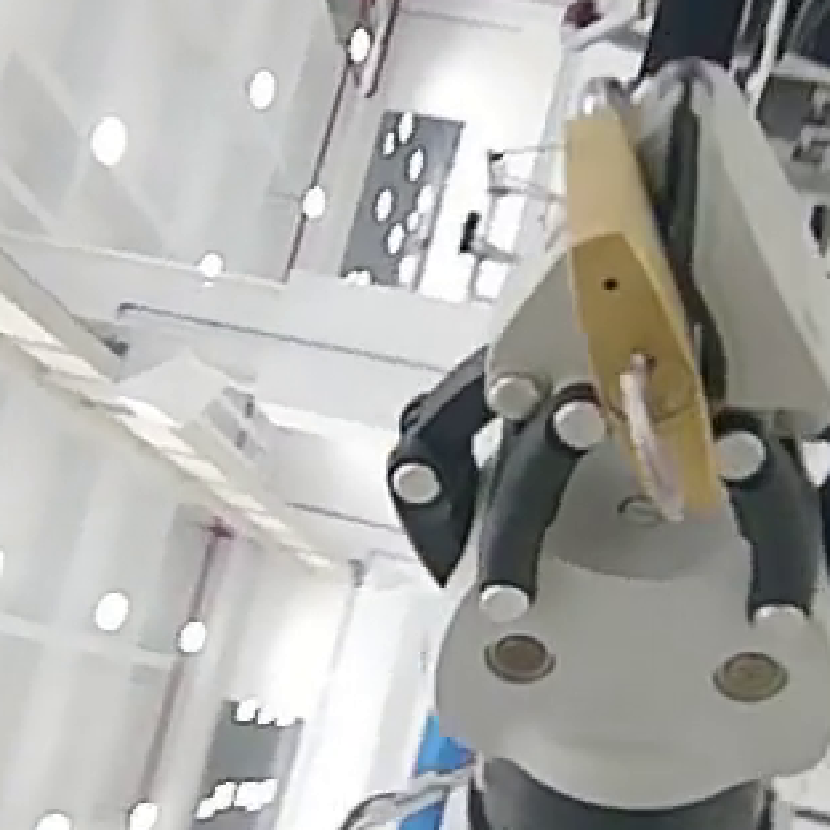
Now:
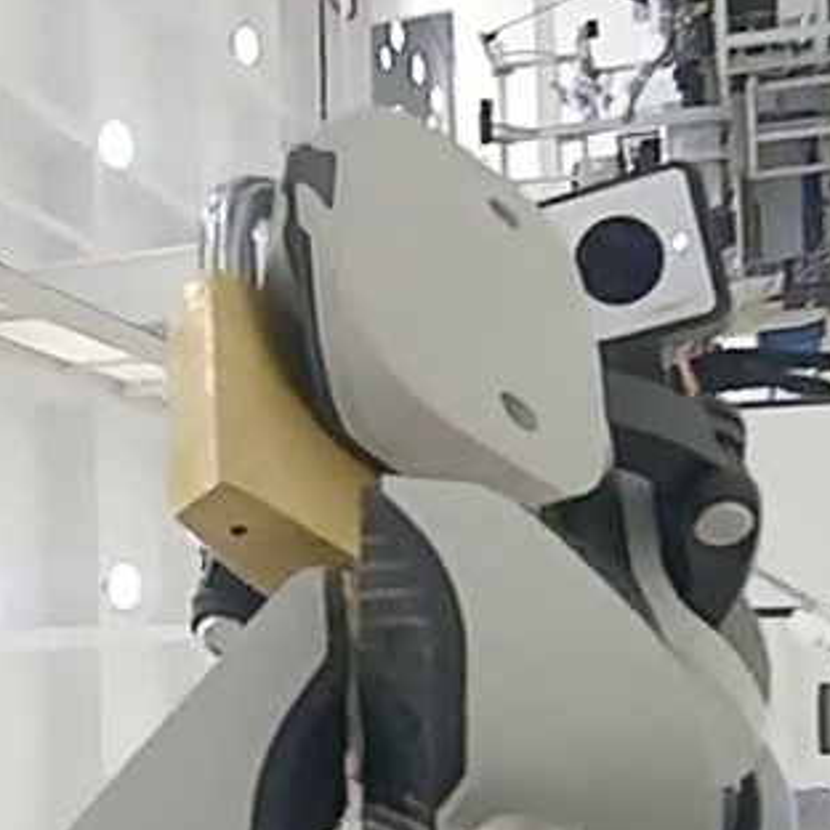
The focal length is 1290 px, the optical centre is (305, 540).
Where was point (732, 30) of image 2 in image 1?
hidden
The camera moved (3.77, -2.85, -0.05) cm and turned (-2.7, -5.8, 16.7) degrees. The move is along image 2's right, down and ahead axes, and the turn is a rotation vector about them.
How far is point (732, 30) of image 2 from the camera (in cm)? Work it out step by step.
In image 1: hidden, so can't triangulate
Estimated depth ≈ 552.7 cm
